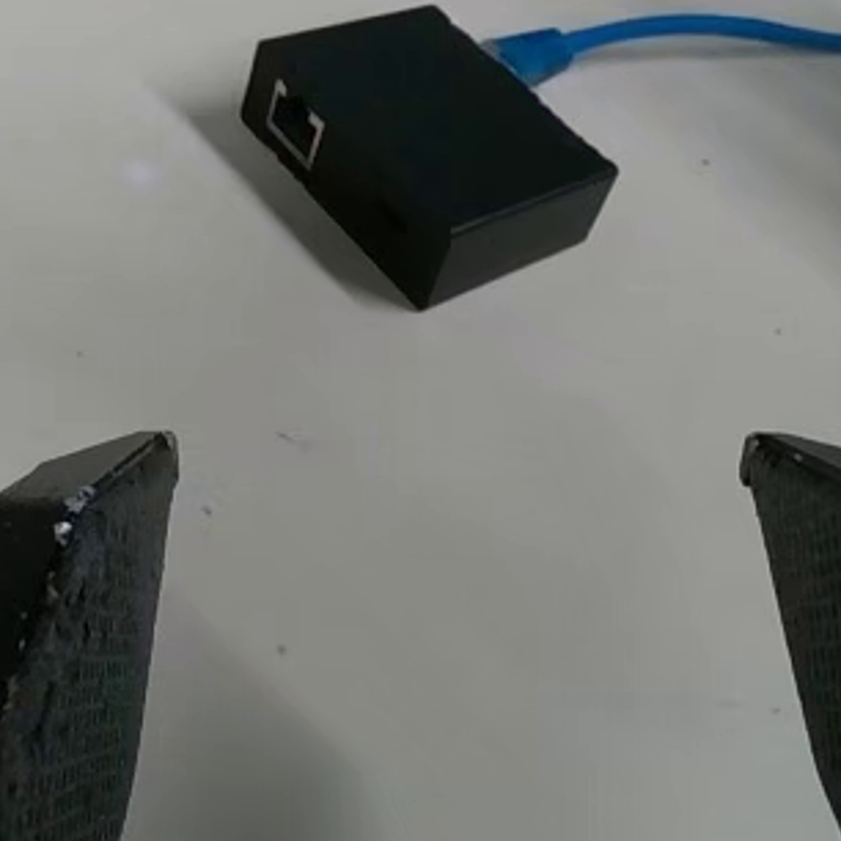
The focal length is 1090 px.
Question: Is the small black box at pixel (438, 160) more than 9.2 cm in width? Yes or no?
Answer: No.

